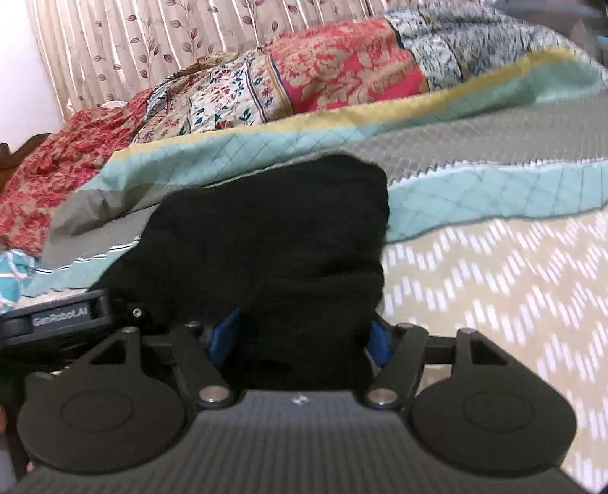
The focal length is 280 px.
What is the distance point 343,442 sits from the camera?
0.043 m

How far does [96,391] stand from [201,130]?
469mm

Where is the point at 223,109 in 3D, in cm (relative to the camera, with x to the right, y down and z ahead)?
(-13.6, -23.2, 42.9)

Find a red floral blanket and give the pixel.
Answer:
(324, 76)

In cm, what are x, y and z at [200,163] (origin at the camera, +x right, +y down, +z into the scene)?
(-16.8, -13.5, 42.8)

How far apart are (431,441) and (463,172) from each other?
249mm

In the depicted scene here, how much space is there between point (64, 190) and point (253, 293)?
0.831 metres

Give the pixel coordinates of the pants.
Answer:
(274, 236)

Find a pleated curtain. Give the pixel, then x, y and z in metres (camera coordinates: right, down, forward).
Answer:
(133,41), at (-0.723, -0.870, 0.804)

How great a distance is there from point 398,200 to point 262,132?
0.811ft

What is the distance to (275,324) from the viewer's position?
0.406 feet

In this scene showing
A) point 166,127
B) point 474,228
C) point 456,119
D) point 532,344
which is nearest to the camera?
point 532,344

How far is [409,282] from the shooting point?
170 millimetres

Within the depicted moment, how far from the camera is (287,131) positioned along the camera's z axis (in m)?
0.381

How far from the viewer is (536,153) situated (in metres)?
0.218

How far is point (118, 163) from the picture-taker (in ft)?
1.630

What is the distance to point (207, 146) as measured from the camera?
0.415m

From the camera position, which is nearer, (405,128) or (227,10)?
(405,128)

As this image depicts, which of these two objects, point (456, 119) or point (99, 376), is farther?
point (456, 119)

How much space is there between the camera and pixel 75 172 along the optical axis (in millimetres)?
635
